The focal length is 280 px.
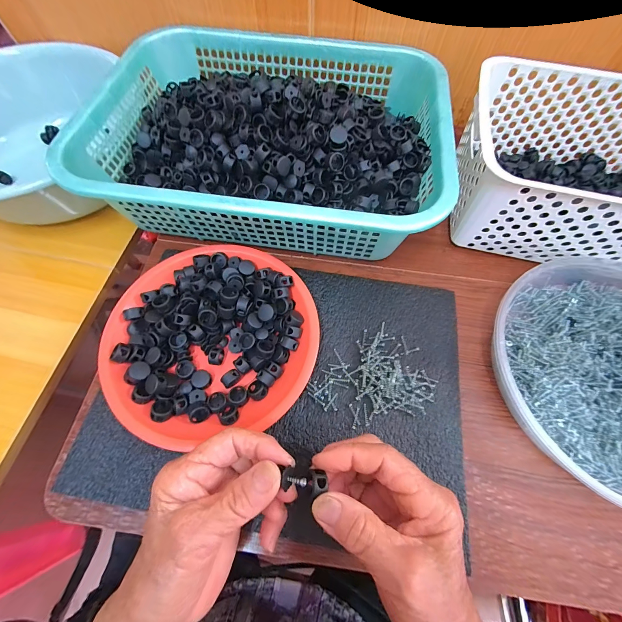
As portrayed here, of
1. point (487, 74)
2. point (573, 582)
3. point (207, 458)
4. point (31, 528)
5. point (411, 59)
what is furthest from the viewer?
point (31, 528)

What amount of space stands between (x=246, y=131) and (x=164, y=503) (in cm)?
30.9

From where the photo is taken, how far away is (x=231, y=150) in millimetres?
288

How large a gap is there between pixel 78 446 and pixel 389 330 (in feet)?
1.004

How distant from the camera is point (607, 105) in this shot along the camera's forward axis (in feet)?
1.106

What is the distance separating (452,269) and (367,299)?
118 mm

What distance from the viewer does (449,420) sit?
26.4 cm

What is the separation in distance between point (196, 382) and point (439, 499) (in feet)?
0.685

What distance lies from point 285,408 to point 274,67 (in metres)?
0.442

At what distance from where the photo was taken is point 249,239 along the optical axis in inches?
12.82

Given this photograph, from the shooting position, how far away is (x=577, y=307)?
0.971ft

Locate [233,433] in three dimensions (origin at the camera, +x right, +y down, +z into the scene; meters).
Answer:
(-0.053, 0.083, 0.193)

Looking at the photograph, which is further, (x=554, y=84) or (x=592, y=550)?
(x=554, y=84)

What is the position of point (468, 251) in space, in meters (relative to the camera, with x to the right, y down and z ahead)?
(0.196, -0.074, 0.354)

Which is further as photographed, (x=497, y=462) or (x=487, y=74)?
(x=487, y=74)

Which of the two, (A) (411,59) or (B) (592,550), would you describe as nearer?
(B) (592,550)

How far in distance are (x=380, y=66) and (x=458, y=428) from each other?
445mm

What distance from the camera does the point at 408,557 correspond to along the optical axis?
0.151 m

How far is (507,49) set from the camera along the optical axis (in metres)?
0.362

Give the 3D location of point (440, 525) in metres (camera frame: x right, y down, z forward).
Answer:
(0.072, 0.120, 0.158)

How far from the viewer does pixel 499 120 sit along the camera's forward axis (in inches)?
14.71

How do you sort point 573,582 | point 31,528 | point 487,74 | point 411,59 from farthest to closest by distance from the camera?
point 31,528, point 411,59, point 487,74, point 573,582

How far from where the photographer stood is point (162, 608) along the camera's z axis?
148 mm
